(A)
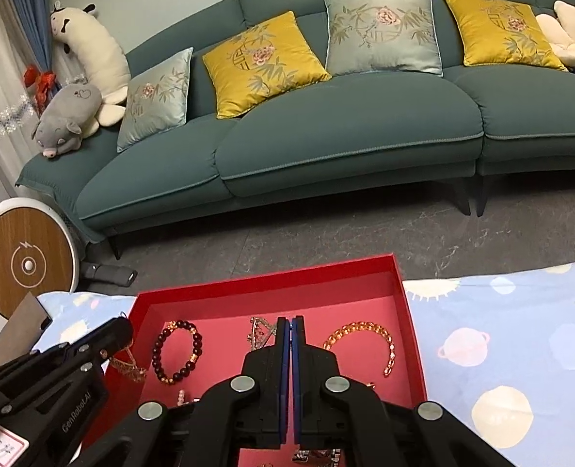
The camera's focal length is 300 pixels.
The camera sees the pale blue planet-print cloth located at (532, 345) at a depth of 15.5 cm.
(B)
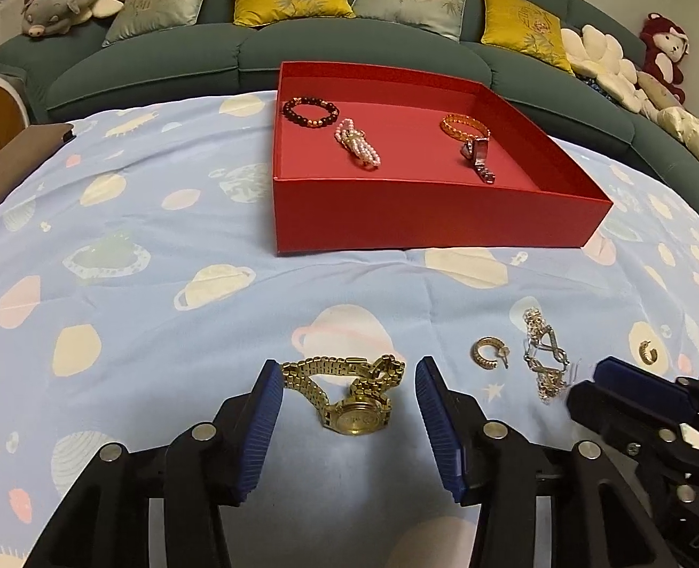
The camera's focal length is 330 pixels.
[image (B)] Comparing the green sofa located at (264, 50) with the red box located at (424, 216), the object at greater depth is the green sofa.
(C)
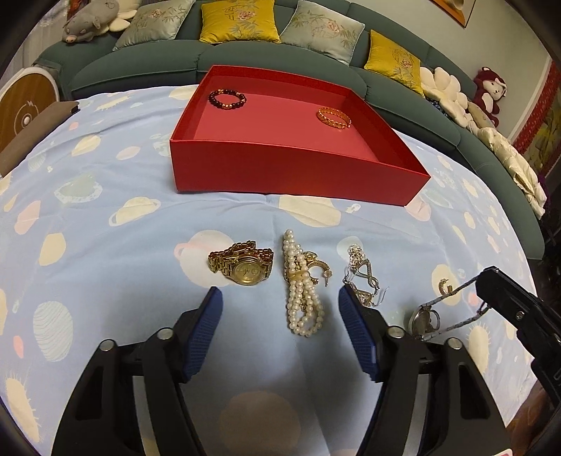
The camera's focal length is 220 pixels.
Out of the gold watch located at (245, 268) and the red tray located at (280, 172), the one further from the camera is the red tray.
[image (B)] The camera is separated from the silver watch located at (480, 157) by 26.2 cm.
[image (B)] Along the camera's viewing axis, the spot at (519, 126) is 27.8 cm out.
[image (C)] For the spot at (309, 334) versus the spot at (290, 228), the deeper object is the spot at (290, 228).
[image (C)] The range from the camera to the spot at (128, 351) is 6.5 cm.
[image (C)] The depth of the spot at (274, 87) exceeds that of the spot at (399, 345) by 22.8 cm.
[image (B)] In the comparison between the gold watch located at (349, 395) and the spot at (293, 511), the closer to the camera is the spot at (293, 511).
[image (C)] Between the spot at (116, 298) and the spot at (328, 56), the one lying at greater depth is the spot at (328, 56).
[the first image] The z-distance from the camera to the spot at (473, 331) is 18.6 cm.
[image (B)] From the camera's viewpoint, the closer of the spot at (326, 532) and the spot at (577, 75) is the spot at (326, 532).
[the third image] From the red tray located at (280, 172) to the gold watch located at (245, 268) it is 7.8 cm.
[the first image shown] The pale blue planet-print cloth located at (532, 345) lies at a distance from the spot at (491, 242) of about 66.9 cm.
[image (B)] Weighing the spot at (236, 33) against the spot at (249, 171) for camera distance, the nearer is the spot at (249, 171).
